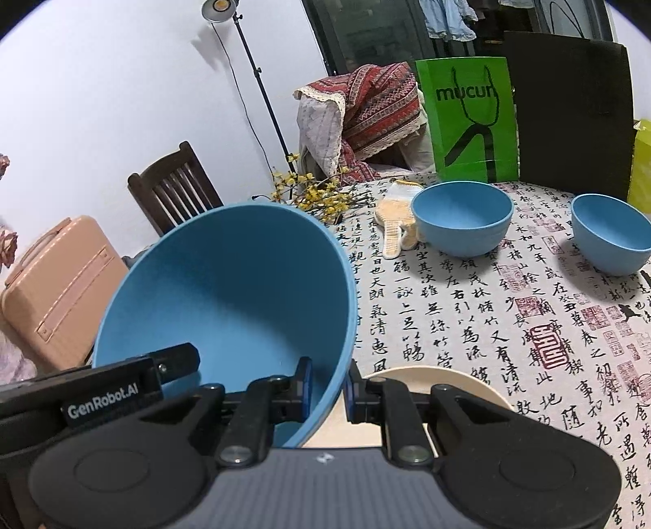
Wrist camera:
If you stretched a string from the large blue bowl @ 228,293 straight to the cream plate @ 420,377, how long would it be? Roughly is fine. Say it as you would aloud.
Seven inches
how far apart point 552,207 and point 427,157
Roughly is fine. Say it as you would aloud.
Thirty-two inches
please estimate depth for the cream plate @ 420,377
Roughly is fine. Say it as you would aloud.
Ten inches
